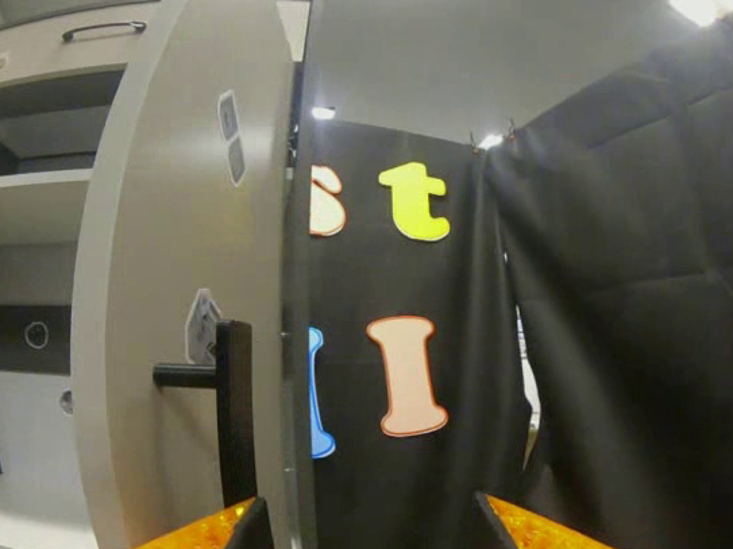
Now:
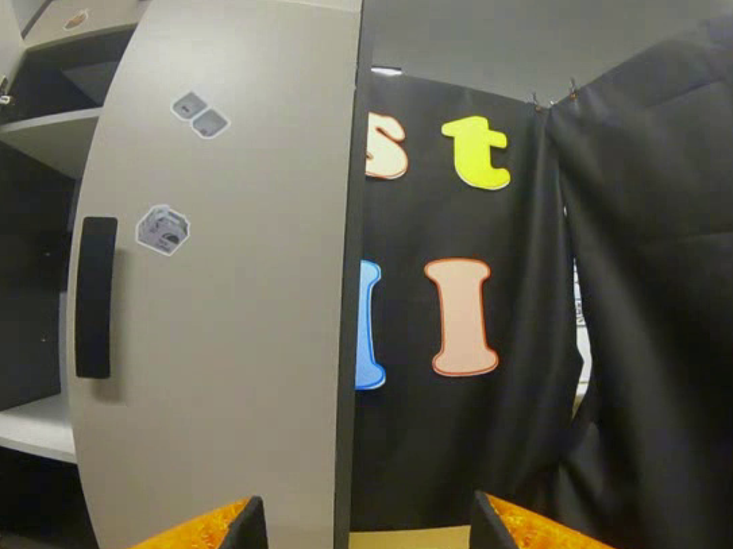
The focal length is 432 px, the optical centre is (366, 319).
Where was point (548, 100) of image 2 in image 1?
[486, 142]
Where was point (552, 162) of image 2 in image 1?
[492, 209]
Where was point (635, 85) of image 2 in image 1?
[578, 126]
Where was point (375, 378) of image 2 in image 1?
[325, 446]
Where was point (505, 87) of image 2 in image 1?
[442, 129]
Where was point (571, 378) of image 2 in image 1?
[521, 431]
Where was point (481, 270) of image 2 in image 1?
[424, 327]
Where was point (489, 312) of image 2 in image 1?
[434, 369]
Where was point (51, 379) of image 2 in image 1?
out of view
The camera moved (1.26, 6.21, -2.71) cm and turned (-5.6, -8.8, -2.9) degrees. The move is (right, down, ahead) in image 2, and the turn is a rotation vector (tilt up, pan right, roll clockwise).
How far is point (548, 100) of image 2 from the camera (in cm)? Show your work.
Same point in image 1: (486, 142)
Lens distortion: too large to triangulate
Depth ≈ 115.4 cm
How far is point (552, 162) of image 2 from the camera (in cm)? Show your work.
Same point in image 1: (492, 209)
Lens distortion: too large to triangulate
Depth ≈ 102.7 cm
